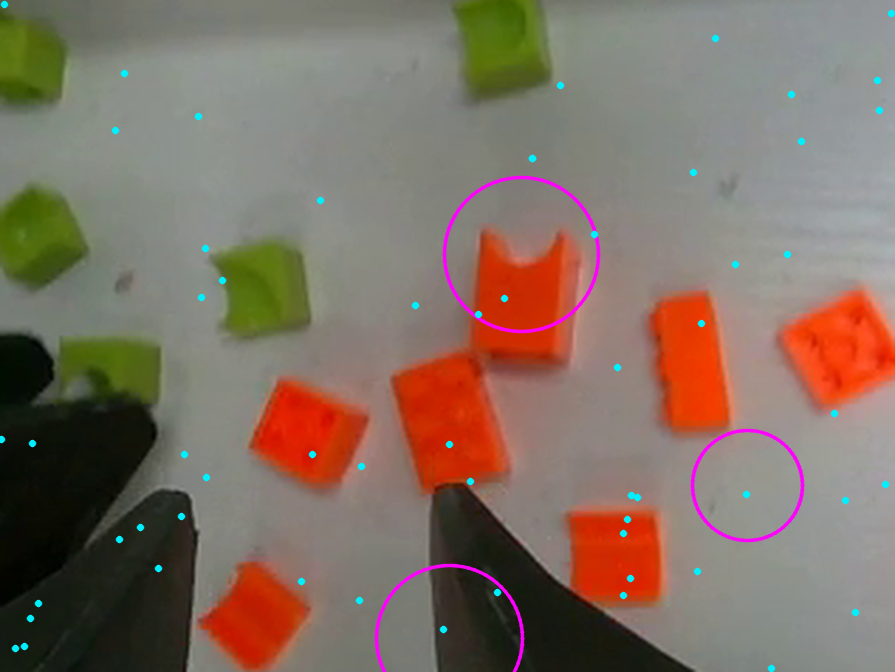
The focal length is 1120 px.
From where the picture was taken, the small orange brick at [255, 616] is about 0.22 m away.
